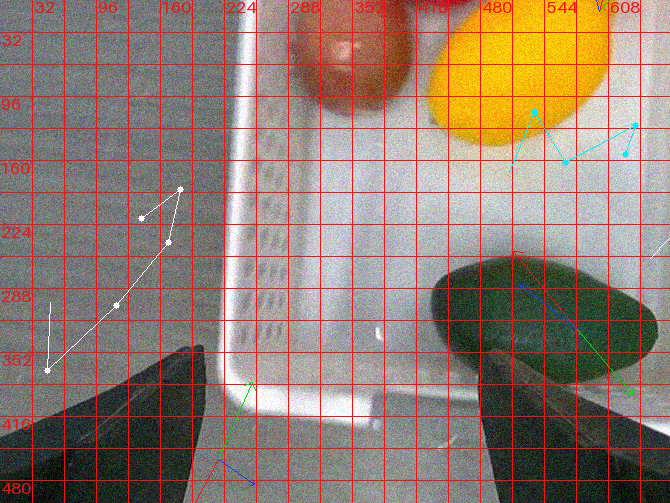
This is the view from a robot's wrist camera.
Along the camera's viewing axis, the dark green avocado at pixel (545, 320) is 9.0in out.
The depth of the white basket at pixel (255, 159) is 9.7in.
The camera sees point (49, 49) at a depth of 14.0in.
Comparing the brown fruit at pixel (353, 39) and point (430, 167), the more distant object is point (430, 167).
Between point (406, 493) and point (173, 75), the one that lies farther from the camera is point (173, 75).
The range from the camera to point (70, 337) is 13.2in.
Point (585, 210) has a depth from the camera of 11.3in.
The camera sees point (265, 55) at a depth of 10.0in.
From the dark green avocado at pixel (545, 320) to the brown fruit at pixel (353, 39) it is 5.9in.
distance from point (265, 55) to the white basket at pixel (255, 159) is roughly 1.8in
